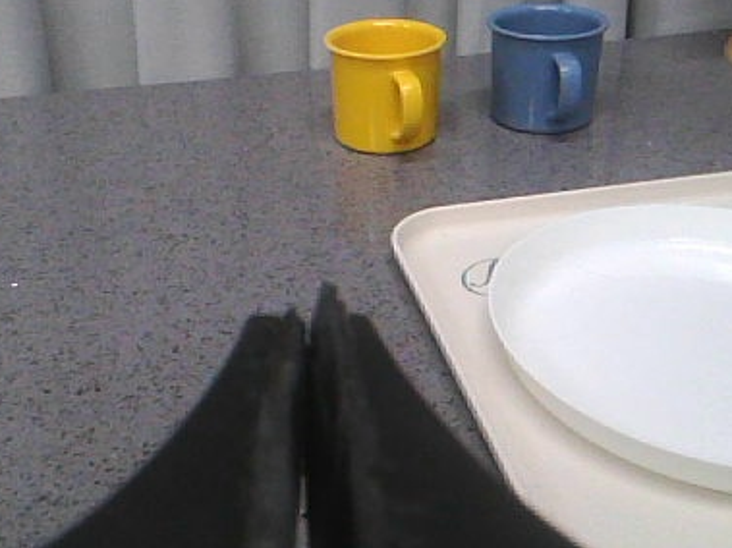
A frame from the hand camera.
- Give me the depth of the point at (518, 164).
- The z-distance from the camera to the point at (518, 164) is 57.4 cm.
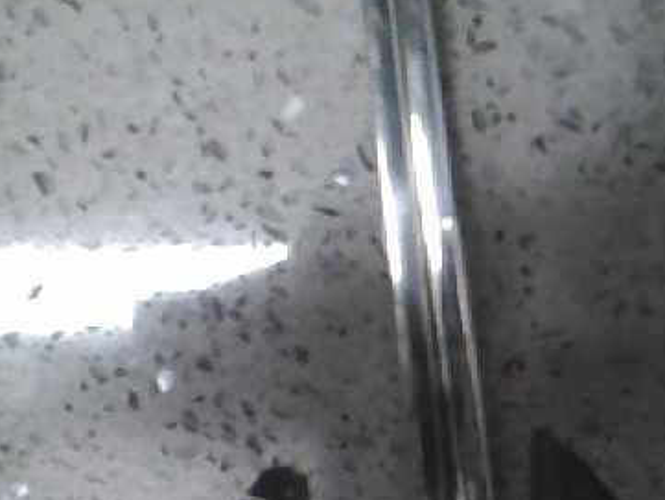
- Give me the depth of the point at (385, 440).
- The z-distance from the camera to the point at (385, 440) is 13.4 cm.
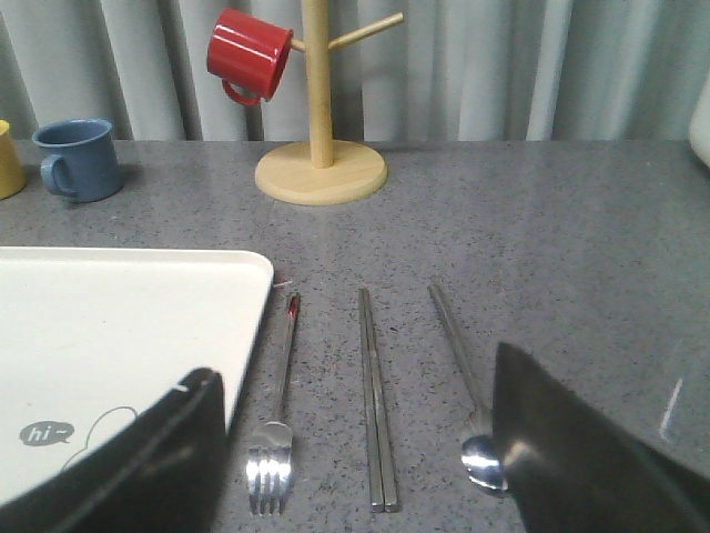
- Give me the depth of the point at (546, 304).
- The z-distance from the camera to the point at (546, 304) is 42.4 cm.
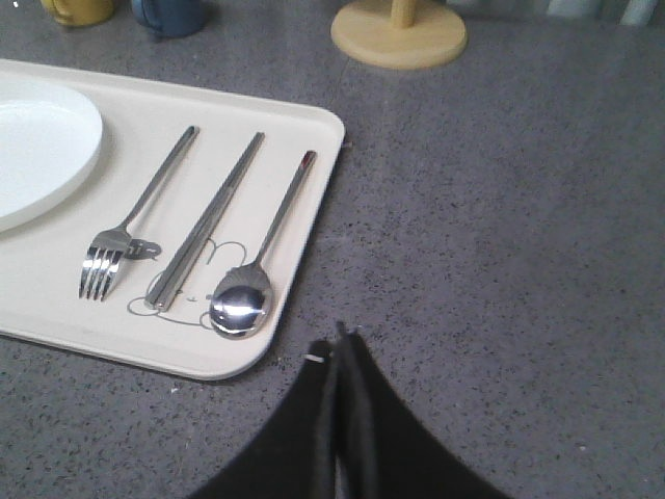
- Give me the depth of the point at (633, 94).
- The z-distance from the camera to the point at (633, 94) is 50.6 cm.
